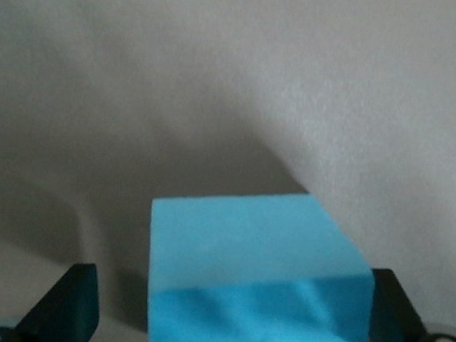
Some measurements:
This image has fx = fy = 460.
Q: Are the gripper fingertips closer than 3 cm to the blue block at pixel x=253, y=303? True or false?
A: false
